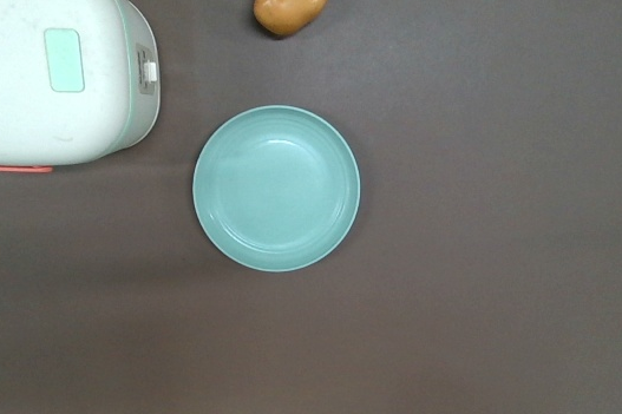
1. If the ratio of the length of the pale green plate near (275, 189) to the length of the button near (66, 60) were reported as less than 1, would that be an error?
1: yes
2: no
1
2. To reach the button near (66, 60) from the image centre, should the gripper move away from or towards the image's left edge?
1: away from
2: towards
2
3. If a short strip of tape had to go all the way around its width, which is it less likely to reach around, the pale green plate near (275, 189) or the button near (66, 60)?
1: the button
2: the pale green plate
2
